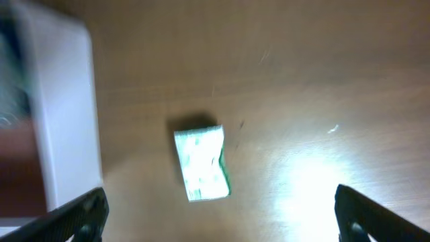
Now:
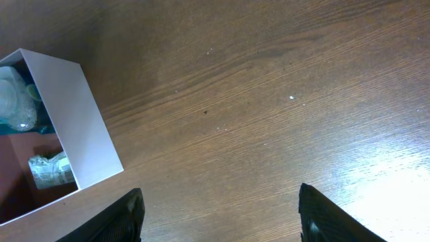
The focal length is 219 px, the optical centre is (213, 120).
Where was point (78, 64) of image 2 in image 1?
[87, 32]
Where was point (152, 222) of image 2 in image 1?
[153, 229]
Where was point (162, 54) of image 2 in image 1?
[203, 51]
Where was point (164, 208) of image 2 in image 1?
[169, 216]
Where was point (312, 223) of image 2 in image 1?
on the gripper
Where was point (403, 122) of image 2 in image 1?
[405, 171]
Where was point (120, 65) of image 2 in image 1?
[147, 49]
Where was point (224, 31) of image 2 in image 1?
[279, 46]
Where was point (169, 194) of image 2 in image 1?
[179, 203]
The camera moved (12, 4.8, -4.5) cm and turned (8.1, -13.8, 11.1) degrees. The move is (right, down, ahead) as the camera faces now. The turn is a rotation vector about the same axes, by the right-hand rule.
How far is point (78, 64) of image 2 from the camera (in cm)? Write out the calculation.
In image 1: (87, 32)
Lens distortion: small
Without the rotation = (87, 32) rotated by (-8.1, 13.8, -11.1) degrees = (143, 90)
Disparity in x = 143 - 78 = 65 px
Pixels from centre = 143 - 213 = -70 px
Depth = (focal length * move right - pixels from centre * move ahead) / disparity = (219 * 12 - (-70) * (-4.5)) / 65 = (2628 - 315) / 65 = 2313 / 65 = 35.6 cm
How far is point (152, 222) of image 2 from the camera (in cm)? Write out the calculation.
In image 1: (153, 229)
Lens distortion: small
Without the rotation = (153, 229) rotated by (-8.1, 13.8, -11.1) degrees = (230, 272)
Disparity in x = 230 - 152 = 78 px
Pixels from centre = 230 - 213 = 17 px
Depth = (focal length * move right - pixels from centre * move ahead) / disparity = (219 * 12 - 17 * (-4.5)) / 78 = (2628 - (-76.5)) / 78 = 2704.5 / 78 = 34.7 cm
